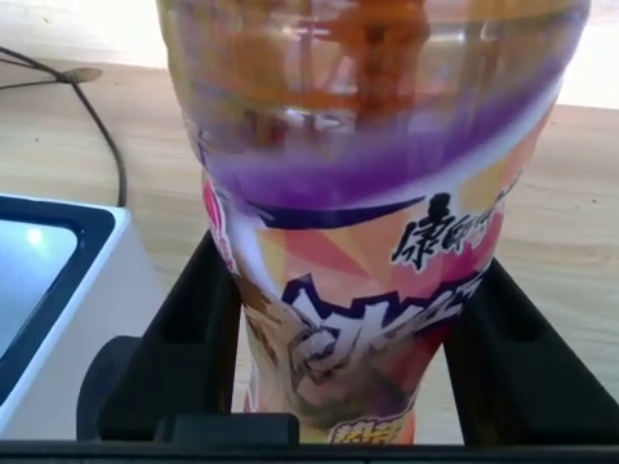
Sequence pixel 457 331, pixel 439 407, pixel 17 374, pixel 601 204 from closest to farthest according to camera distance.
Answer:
pixel 457 331 < pixel 17 374 < pixel 439 407 < pixel 601 204

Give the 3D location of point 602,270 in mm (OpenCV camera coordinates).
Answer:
(167, 22, 242)

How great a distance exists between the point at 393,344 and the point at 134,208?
0.239 metres

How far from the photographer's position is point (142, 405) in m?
0.067

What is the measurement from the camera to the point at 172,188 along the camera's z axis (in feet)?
0.972

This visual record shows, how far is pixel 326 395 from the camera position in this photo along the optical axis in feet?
0.313

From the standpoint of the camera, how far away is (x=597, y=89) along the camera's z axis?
37.4cm

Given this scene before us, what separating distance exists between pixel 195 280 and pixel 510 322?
6.6 cm

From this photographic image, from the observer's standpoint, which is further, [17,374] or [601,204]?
[601,204]

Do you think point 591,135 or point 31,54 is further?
point 31,54

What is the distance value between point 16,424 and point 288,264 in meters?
0.104

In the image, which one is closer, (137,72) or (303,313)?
(303,313)

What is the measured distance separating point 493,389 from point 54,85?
1.616ft

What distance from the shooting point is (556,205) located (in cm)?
28.3

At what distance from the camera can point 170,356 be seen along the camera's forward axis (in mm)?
76

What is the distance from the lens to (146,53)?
0.450 meters

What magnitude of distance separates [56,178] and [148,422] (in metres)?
0.298

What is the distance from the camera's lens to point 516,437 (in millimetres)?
68

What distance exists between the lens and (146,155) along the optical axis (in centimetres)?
32.9

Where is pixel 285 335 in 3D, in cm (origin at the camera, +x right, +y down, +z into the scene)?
(-0.5, 2.2, 9.0)

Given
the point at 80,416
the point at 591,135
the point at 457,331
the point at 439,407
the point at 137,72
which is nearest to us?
the point at 457,331

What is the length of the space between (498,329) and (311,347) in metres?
0.037

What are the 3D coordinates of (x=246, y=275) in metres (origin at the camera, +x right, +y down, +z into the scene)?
(-0.013, 0.009, 0.087)
